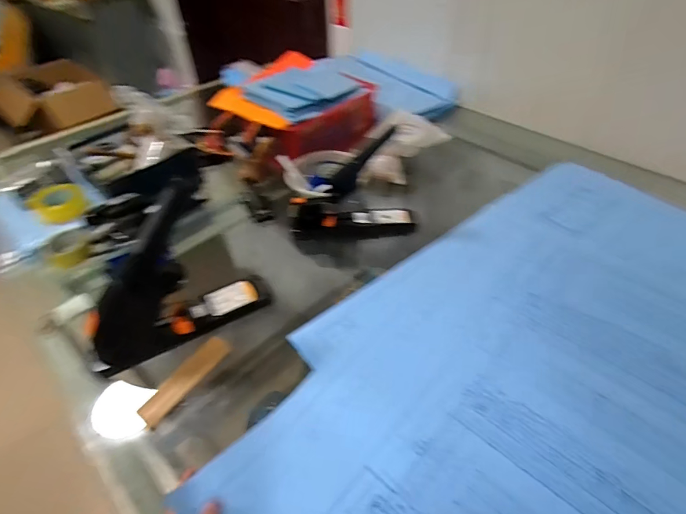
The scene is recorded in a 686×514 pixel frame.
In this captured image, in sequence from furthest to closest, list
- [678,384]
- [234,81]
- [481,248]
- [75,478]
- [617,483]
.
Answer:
[234,81], [75,478], [481,248], [678,384], [617,483]

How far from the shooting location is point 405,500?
54.5 centimetres

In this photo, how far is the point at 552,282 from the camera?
79.5 centimetres

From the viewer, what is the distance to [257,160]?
1.074 metres

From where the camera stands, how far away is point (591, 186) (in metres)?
1.040

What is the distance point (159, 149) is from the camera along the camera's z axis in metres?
1.097

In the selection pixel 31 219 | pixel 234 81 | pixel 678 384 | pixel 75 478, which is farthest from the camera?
pixel 234 81

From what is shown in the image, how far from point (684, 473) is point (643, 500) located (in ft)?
0.237

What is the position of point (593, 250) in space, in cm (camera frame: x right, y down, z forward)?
(52.9, -1.4, 84.9)

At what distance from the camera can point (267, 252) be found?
1967 mm

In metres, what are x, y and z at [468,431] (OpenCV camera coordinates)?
(0.187, 0.260, 0.598)

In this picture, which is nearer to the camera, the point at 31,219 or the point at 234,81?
the point at 31,219

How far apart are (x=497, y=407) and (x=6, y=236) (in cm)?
131.6

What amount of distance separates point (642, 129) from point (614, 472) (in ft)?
3.265

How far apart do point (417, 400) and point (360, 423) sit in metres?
0.097

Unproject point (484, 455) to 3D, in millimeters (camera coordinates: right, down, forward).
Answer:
(202, 284, 573)

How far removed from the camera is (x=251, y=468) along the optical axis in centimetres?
58.6

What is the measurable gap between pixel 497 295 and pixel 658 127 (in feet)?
2.524

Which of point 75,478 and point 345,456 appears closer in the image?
point 345,456

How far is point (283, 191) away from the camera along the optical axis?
3.540 feet

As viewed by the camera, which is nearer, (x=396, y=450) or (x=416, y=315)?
(x=396, y=450)

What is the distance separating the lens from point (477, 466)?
56.2 centimetres

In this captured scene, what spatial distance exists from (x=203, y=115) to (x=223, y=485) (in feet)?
5.133
